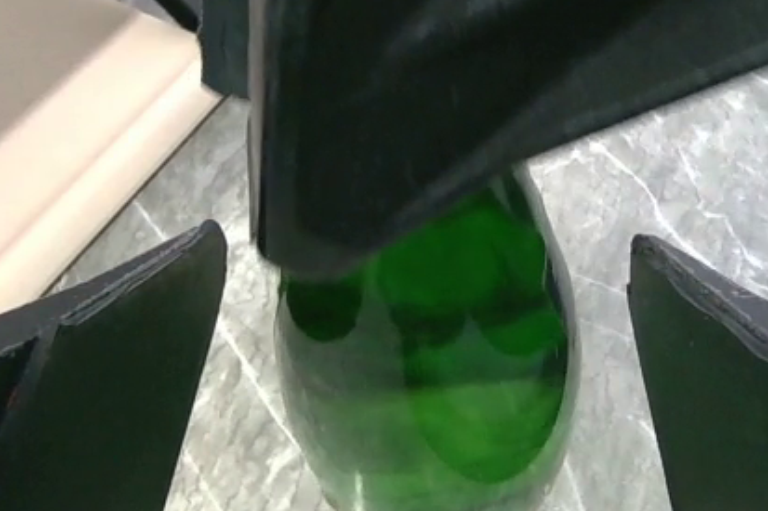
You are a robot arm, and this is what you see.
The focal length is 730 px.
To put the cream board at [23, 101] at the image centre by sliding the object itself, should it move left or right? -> right
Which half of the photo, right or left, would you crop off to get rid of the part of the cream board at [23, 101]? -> left
